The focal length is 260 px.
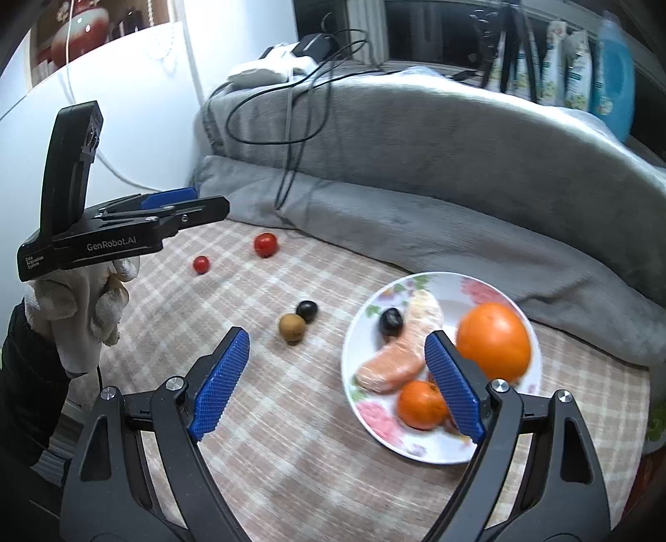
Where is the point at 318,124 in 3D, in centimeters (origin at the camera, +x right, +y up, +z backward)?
(-2.1, 17.6, -29.3)

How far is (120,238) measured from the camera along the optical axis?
4.08 inches

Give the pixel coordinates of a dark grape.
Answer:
(391, 322)

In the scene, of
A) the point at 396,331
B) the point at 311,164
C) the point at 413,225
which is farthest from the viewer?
the point at 311,164

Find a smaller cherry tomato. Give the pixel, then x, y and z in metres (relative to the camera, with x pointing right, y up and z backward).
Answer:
(201, 264), at (-0.186, -0.001, -0.324)

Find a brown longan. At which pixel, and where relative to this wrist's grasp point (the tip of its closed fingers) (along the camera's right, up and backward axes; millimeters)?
(292,327), offset (-41, -24, -105)

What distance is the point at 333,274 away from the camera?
307 millimetres

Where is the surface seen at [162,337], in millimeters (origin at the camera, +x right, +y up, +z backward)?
(-214, -91, -257)

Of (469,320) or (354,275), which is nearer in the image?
(469,320)

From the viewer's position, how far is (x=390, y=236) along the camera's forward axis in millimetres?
282

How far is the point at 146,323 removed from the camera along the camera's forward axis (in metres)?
0.272

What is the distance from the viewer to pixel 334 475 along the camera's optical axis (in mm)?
153

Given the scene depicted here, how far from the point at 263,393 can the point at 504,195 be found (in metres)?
0.311

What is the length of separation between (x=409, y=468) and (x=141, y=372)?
0.990ft

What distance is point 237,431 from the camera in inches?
7.16

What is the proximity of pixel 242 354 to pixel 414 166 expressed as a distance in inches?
10.00

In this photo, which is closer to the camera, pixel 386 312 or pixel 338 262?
pixel 386 312

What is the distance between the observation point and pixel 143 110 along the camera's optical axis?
290mm

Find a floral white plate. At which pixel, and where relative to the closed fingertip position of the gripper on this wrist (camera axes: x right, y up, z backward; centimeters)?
[441,288], offset (10.6, 1.1, -11.2)

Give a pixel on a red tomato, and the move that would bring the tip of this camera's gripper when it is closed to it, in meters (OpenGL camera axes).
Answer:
(265, 245), offset (-0.092, 0.060, -0.201)

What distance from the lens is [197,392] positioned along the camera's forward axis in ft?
0.222

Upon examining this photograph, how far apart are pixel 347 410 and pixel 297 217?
0.813ft
